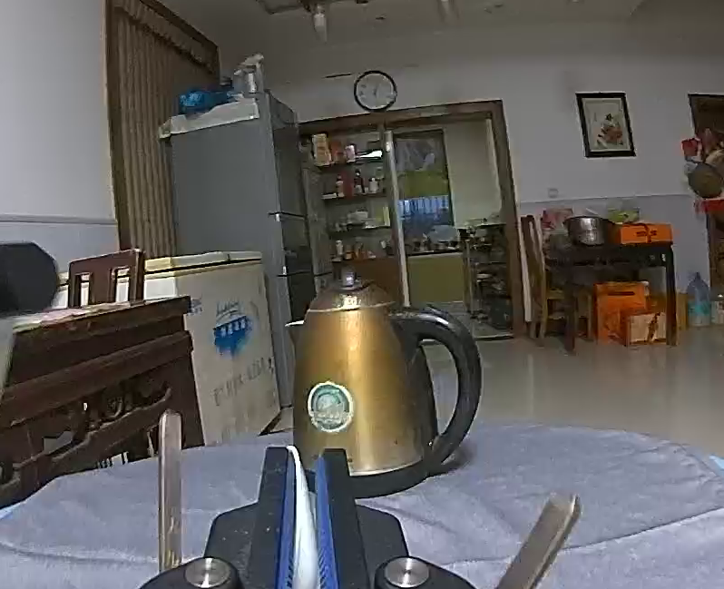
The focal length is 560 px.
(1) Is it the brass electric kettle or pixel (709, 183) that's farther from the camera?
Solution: Pixel (709, 183).
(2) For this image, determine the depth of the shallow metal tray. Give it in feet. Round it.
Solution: No shallow metal tray visible.
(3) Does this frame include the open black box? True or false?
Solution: False.
